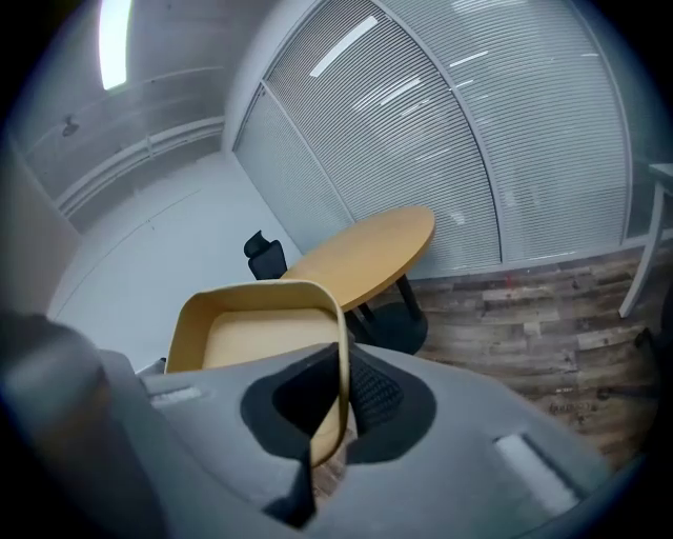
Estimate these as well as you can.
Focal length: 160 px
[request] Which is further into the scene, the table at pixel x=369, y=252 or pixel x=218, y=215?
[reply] Pixel x=218, y=215
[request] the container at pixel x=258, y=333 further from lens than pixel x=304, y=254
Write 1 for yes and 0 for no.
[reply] 0
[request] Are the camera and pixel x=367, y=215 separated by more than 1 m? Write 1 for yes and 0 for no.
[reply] 1
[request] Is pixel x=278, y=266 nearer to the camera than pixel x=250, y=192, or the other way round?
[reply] Pixel x=278, y=266
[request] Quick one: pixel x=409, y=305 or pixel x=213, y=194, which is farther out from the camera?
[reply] Pixel x=213, y=194
